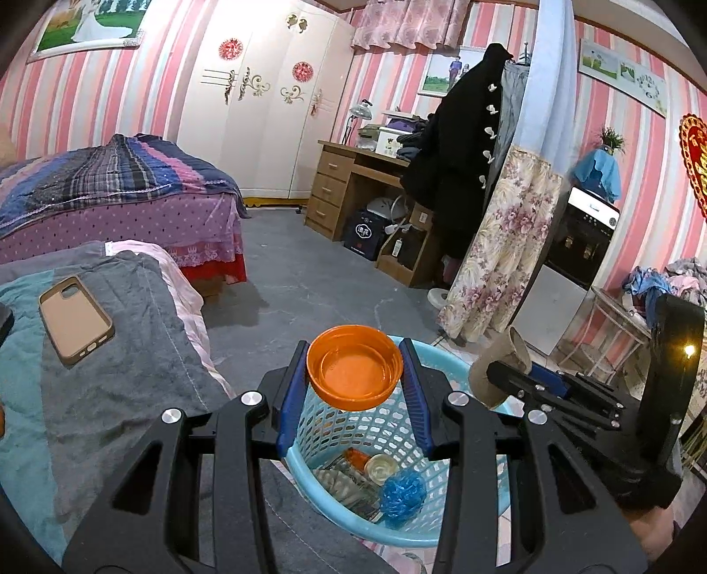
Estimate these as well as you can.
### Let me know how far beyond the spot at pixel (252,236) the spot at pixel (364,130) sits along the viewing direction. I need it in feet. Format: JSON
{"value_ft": 1.1}

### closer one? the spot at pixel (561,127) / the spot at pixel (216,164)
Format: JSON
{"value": "spot at pixel (561,127)"}

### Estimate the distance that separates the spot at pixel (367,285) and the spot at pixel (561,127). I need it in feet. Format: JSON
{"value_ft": 4.3}

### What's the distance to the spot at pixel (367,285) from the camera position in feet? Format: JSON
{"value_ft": 5.1}

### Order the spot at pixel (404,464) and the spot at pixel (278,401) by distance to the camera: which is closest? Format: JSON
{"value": "spot at pixel (278,401)"}

